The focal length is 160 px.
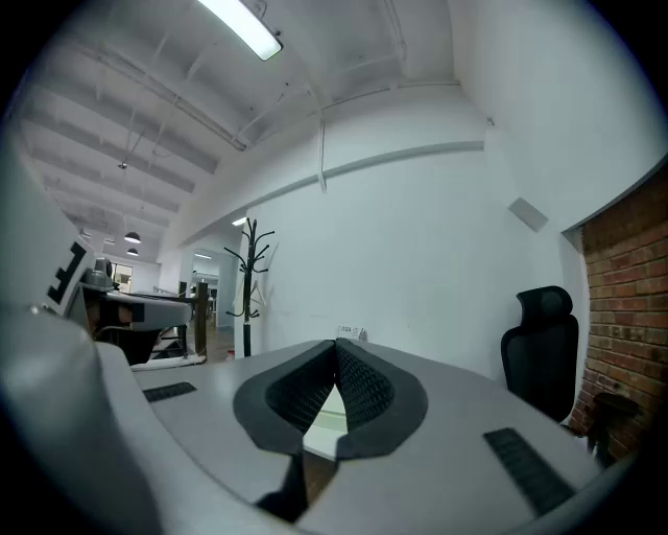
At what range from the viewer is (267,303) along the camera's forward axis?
1.25 m

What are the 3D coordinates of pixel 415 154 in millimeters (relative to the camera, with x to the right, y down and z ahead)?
(584, -787, 932)

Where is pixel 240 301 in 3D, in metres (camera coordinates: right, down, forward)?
(-0.920, 0.372, 1.389)

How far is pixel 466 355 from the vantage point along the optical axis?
0.61 meters

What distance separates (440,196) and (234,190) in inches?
95.54

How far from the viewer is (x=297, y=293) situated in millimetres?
1135

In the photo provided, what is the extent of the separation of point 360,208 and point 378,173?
307 mm

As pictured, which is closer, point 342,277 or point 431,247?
point 431,247

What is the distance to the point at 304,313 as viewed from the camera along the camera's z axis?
3.533 ft

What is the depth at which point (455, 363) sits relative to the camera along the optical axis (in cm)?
63.0

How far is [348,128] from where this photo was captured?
3.911 feet

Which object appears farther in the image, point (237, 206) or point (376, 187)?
point (237, 206)

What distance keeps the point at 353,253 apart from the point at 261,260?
34.84 inches

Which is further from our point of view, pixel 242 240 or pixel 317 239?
pixel 242 240

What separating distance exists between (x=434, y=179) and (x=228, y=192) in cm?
258.4

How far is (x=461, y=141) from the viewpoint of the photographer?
740 millimetres

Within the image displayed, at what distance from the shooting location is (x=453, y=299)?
27.96 inches
